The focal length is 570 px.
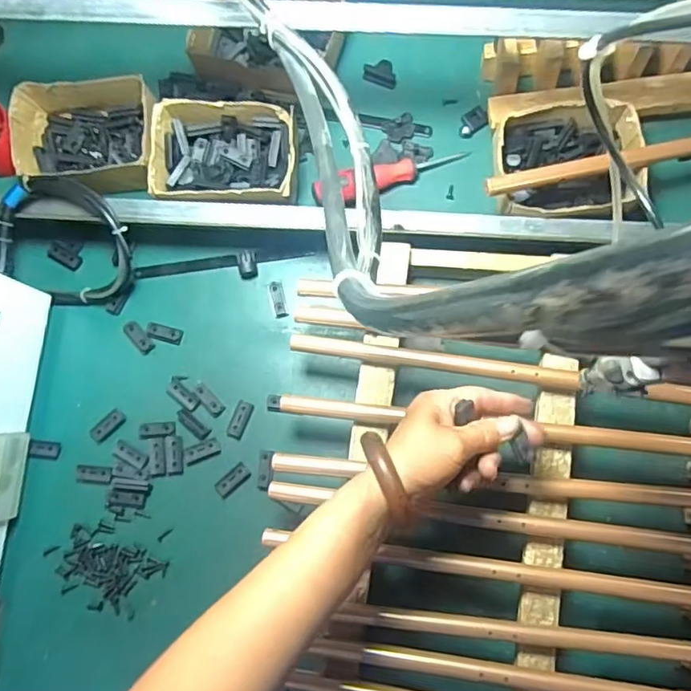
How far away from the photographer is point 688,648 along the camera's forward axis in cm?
44.0

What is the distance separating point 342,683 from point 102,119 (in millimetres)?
604

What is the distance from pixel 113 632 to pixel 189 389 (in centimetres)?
24.6

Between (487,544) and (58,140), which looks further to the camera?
(58,140)

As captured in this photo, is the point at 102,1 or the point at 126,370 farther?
the point at 126,370

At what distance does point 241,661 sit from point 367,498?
0.122 m

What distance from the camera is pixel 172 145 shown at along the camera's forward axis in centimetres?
58.9

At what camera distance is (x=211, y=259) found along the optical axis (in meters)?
0.599

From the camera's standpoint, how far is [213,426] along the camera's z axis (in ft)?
1.873

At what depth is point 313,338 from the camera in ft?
1.715

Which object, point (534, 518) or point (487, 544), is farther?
point (487, 544)

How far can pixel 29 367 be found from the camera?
1.904ft

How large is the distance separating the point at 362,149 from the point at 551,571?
1.205 feet

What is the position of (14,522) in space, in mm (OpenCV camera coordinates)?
(-330, 178, 577)

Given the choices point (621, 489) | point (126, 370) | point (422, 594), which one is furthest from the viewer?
point (126, 370)

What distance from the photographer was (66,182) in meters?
0.558

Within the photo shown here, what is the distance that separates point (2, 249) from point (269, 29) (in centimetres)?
35.0

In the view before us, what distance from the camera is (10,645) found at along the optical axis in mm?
563

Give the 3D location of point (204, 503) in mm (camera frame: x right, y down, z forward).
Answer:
(-139, 156, 560)

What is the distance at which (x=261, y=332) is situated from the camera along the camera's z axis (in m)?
0.581

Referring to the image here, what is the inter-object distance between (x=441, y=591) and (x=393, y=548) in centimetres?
10.5

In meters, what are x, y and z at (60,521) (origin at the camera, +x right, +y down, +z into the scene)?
(-0.283, 0.176, 0.574)

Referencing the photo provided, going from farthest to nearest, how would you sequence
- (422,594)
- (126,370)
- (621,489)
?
(126,370)
(422,594)
(621,489)
